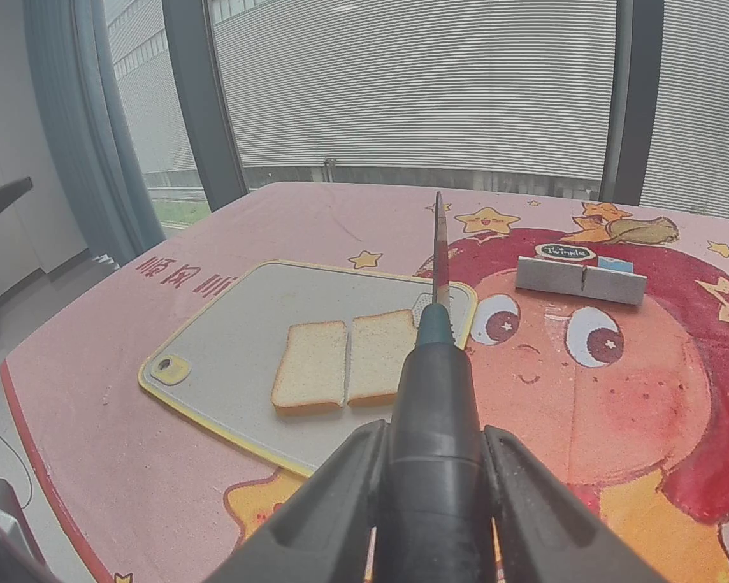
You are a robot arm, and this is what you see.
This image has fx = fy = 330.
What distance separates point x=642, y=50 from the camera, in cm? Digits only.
39.0

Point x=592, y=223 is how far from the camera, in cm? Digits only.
35.4

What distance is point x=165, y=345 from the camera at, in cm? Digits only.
30.1

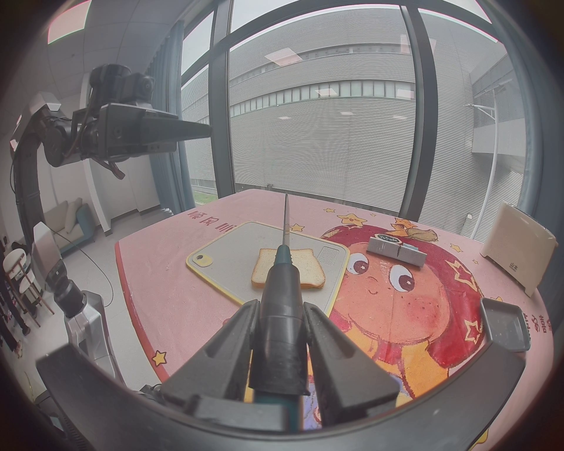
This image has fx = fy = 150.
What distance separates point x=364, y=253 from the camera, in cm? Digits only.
27.5

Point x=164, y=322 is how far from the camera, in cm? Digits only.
14.6

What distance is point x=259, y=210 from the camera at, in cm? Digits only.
47.6

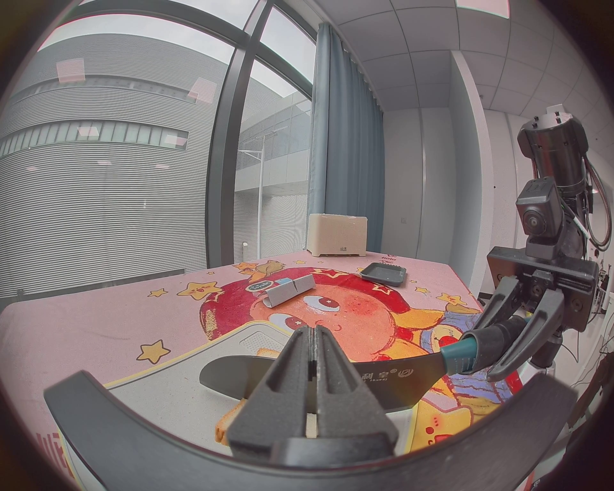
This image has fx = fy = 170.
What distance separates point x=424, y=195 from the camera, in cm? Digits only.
216.6

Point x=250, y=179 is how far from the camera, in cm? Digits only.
90.4

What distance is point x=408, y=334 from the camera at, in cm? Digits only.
18.4

